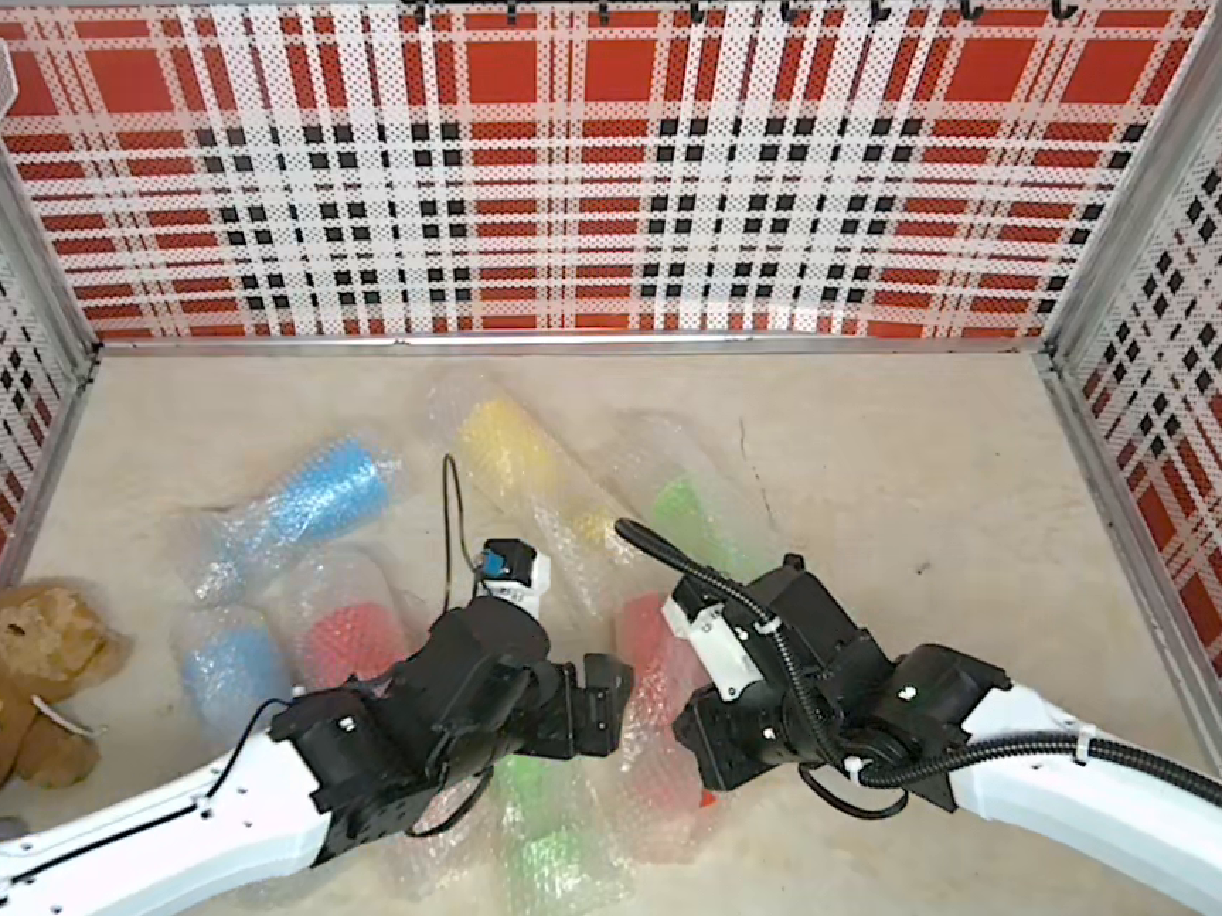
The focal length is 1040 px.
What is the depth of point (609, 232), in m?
1.187
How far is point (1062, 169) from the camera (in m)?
1.097
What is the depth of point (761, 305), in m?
1.272
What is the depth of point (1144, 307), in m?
1.128
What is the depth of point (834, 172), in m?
1.115
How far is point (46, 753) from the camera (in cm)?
88.5
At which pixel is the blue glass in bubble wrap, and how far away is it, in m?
(341, 480), 1.010 m
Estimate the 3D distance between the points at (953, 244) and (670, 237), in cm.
32.4
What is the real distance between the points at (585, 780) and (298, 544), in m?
0.355
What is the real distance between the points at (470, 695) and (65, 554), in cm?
65.2
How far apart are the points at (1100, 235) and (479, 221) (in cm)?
69.1
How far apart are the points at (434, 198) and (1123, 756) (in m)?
0.852
